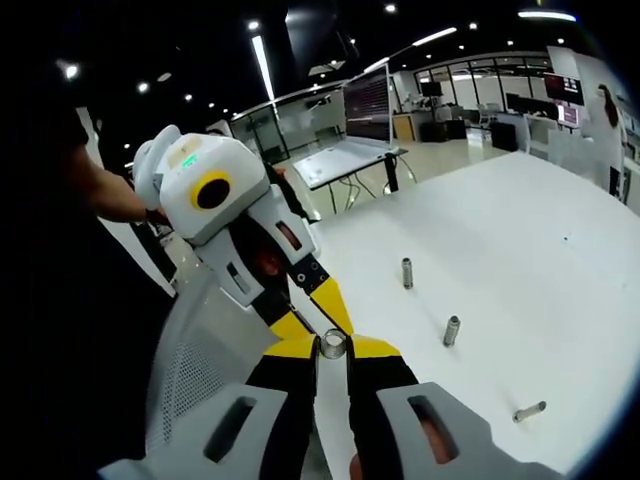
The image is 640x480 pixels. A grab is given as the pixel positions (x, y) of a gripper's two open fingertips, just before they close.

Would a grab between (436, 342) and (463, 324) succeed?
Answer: Yes

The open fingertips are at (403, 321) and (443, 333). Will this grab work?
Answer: No

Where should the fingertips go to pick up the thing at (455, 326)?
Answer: [[437, 330], [465, 336]]

